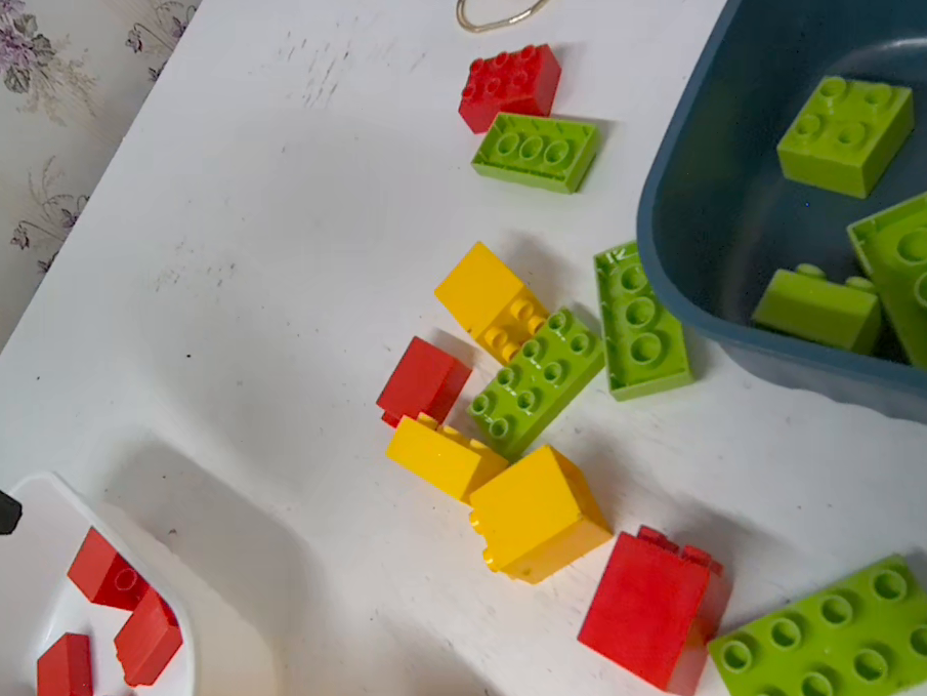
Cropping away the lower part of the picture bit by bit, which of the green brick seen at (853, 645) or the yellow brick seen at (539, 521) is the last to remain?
the yellow brick
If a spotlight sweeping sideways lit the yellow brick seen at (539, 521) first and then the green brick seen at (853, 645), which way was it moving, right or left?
right
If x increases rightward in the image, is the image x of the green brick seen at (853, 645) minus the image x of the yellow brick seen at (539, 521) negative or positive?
positive
